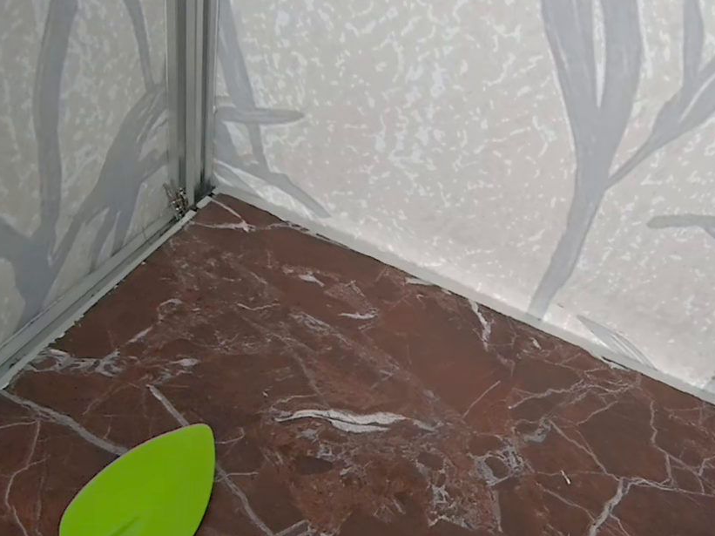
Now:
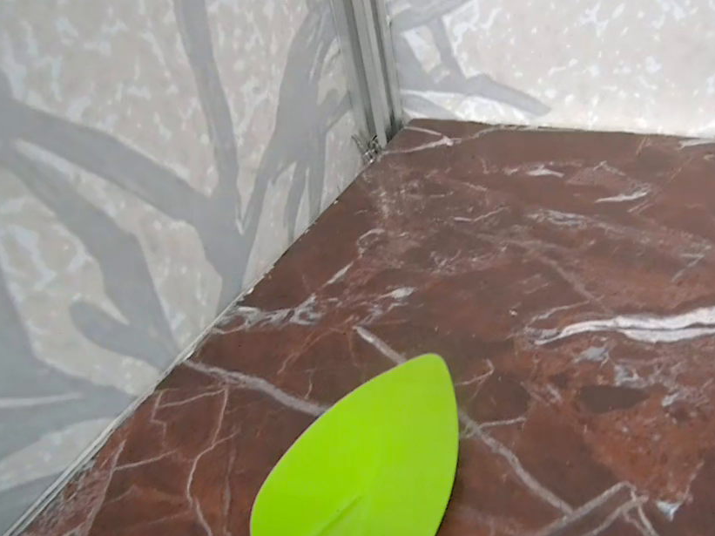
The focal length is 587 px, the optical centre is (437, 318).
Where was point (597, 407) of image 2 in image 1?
[303, 471]
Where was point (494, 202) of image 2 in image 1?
[270, 296]
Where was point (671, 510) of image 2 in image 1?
out of view
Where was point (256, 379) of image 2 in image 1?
[64, 416]
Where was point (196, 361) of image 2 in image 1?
[11, 392]
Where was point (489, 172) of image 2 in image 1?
[272, 267]
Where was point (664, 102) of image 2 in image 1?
[406, 240]
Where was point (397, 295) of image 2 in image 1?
[184, 364]
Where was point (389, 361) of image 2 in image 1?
[172, 418]
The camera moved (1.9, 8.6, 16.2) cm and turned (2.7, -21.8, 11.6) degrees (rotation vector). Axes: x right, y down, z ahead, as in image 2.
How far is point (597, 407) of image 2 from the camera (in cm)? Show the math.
Match in image 1: (303, 471)
Lens distortion: small, but non-square pixels can throw off triangulation
Depth ≈ 24.5 cm
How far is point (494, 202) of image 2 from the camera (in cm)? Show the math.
Match in image 1: (270, 296)
Lens distortion: small, but non-square pixels can throw off triangulation
Depth ≈ 37.3 cm
